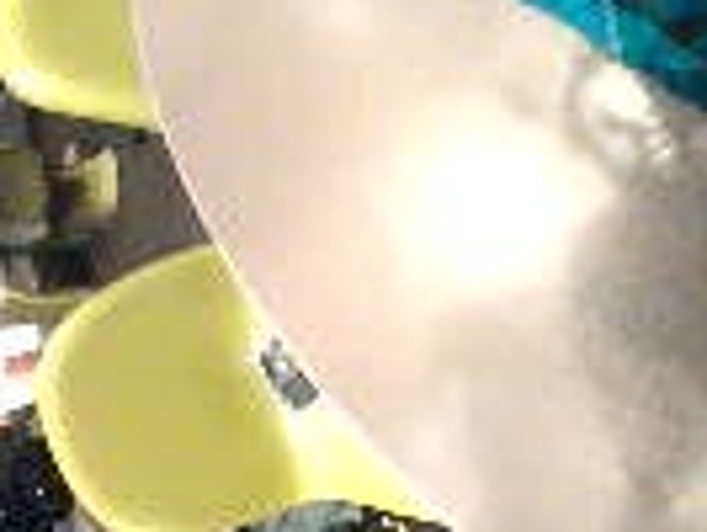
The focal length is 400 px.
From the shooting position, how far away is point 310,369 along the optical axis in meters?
0.147

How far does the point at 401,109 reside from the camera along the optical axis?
4.29 inches

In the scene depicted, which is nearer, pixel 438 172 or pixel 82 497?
pixel 438 172

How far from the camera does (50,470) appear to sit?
8.474 feet

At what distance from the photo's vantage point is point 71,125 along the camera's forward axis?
2.932 m

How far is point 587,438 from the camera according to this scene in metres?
0.082

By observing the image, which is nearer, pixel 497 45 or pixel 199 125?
pixel 497 45

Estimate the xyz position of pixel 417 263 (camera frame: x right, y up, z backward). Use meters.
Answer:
(0.018, 0.001, -0.111)

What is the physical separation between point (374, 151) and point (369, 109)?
0.042 ft

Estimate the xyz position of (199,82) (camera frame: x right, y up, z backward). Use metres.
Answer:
(-0.070, 0.086, -0.175)

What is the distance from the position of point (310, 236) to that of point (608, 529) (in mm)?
128

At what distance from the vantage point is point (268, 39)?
142 mm

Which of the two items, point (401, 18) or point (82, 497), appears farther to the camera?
point (82, 497)

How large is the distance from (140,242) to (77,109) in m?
2.134

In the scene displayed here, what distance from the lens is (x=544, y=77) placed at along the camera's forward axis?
0.272ft

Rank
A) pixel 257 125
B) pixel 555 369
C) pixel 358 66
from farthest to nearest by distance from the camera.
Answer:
pixel 257 125 > pixel 358 66 > pixel 555 369

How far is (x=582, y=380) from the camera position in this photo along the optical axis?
83 mm

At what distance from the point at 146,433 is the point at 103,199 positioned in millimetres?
2314

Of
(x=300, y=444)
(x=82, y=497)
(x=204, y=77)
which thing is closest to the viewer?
(x=204, y=77)

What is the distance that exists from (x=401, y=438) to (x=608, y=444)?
0.216 ft

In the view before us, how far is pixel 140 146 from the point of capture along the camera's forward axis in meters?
2.091

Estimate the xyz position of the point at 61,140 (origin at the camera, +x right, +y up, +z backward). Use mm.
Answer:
(-2633, 1247, -3172)
